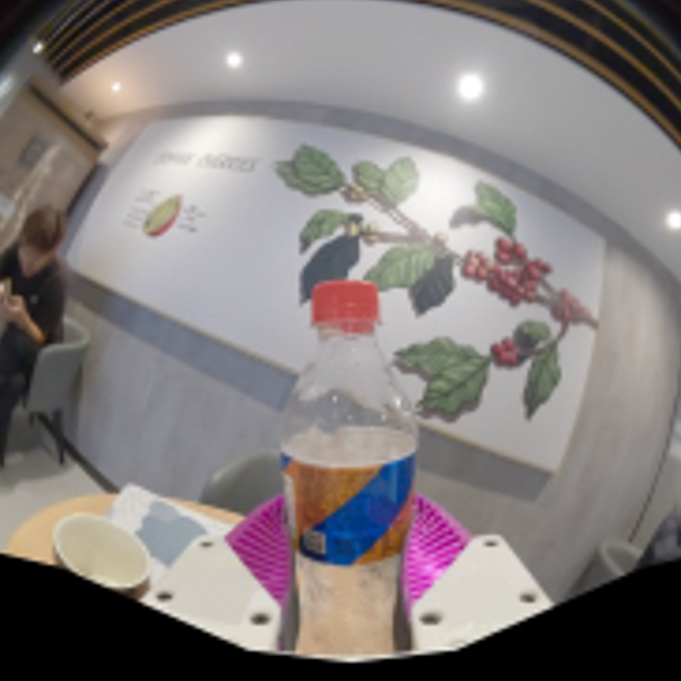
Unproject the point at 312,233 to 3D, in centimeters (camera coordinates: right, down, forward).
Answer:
(-11.9, -44.8, 132.0)

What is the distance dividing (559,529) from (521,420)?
633mm

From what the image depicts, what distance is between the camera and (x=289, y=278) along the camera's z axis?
129.8cm

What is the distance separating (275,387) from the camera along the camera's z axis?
1287 mm

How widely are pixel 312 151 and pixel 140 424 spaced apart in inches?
61.16

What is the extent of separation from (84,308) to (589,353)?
2.67 m

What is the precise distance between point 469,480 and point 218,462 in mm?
1050

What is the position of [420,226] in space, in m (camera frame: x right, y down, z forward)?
(0.330, -0.481, 1.283)

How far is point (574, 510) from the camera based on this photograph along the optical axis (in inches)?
42.37

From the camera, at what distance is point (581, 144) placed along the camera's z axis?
0.92 metres

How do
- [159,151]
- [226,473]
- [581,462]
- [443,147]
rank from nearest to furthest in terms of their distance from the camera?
[226,473], [581,462], [443,147], [159,151]

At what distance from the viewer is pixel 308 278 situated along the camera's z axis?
129.0 centimetres

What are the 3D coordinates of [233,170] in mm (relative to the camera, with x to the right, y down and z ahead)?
(-537, -863, 1423)

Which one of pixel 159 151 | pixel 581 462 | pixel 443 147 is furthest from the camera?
pixel 159 151

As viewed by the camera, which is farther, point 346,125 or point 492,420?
point 346,125

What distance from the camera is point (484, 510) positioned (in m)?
1.13

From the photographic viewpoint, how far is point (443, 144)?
136.7 centimetres

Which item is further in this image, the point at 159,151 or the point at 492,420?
the point at 159,151

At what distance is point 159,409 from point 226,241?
0.83 m

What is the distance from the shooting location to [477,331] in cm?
119.9

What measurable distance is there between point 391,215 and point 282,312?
60.5 cm

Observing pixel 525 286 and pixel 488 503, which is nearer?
pixel 488 503

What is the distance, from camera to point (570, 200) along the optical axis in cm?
127.7
